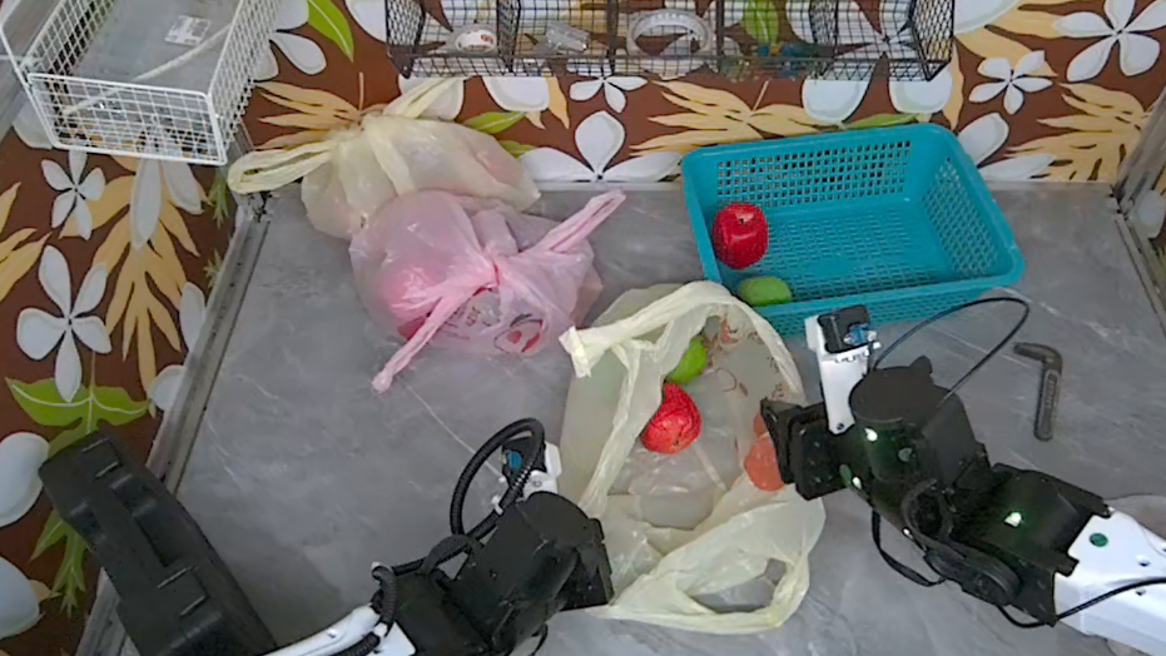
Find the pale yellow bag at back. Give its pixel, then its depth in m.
(410, 144), 1.070 m
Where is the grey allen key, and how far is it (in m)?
(1042, 418), 1.006 m
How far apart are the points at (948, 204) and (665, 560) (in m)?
0.59
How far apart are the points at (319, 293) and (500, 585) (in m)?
0.60
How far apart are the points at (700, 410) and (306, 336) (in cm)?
47.7
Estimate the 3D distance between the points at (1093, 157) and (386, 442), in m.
0.98
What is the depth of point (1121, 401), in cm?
104.4
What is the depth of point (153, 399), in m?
1.04
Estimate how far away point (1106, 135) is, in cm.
120.3
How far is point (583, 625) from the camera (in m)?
0.88
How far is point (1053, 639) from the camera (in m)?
0.87
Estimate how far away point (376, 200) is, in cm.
106.9
